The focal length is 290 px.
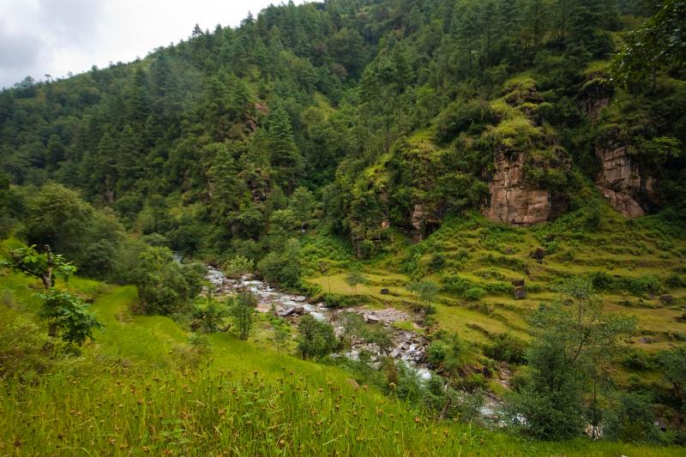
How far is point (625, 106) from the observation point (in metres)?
36.9

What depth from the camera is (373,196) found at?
48062 mm

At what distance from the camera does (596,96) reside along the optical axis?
39.9 m

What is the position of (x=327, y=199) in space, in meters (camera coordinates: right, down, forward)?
(-2.77, -5.38, 54.34)

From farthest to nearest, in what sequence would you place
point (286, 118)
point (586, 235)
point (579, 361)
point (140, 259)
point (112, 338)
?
point (286, 118)
point (586, 235)
point (140, 259)
point (579, 361)
point (112, 338)

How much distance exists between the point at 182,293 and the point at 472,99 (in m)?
49.4

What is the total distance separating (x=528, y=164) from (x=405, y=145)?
18.4 metres

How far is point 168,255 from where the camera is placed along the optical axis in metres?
26.9

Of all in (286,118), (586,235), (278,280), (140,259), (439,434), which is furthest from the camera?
(286,118)

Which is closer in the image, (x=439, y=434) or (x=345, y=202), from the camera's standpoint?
(x=439, y=434)

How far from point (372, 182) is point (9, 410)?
48.2m

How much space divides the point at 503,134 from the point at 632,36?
39.6m

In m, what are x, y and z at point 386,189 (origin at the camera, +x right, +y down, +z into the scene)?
(7.08, -6.31, 48.19)

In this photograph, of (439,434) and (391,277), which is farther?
(391,277)

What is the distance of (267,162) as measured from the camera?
6347 cm

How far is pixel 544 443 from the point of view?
910 centimetres

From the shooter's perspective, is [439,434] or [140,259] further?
[140,259]

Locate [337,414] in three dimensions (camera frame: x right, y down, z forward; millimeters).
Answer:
(-61, 2037, 3225)

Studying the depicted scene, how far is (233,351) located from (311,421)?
591 inches

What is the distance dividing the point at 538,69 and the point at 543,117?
30.7 feet

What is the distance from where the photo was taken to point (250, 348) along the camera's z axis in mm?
16734

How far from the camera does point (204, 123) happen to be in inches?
2827

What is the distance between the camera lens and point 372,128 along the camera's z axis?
5922cm
